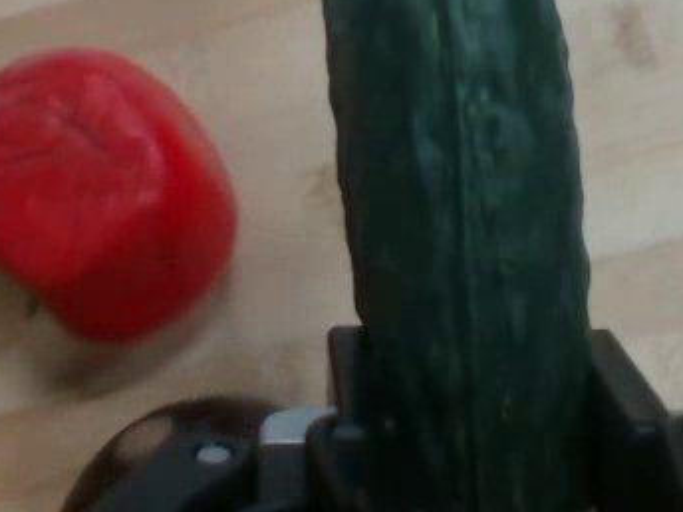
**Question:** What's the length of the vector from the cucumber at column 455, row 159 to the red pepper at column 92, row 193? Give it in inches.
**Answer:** 6.6 in

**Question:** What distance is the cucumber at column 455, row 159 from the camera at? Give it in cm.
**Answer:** 15.0 cm

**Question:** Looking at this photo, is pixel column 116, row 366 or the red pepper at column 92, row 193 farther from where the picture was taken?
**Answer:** pixel column 116, row 366

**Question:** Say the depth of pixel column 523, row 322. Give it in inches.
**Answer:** 6.0 in

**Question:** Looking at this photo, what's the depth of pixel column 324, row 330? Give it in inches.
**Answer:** 13.9 in

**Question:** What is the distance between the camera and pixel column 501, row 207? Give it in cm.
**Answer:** 15.1 cm

